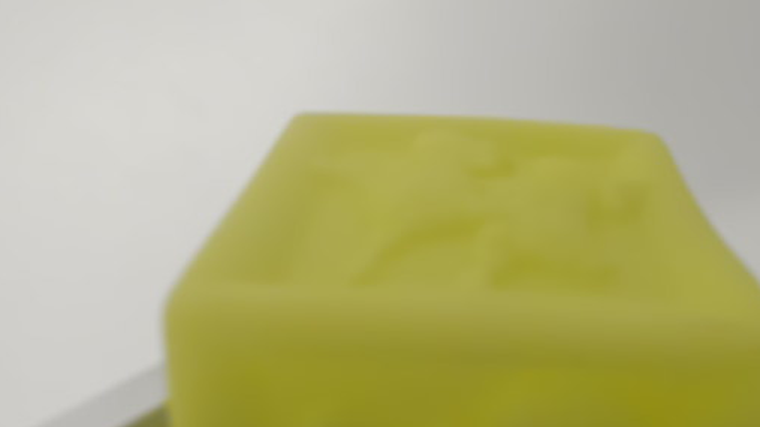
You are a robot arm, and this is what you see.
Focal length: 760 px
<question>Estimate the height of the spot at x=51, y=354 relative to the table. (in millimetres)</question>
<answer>0 millimeters.</answer>
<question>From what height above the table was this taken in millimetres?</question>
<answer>327 millimeters.</answer>
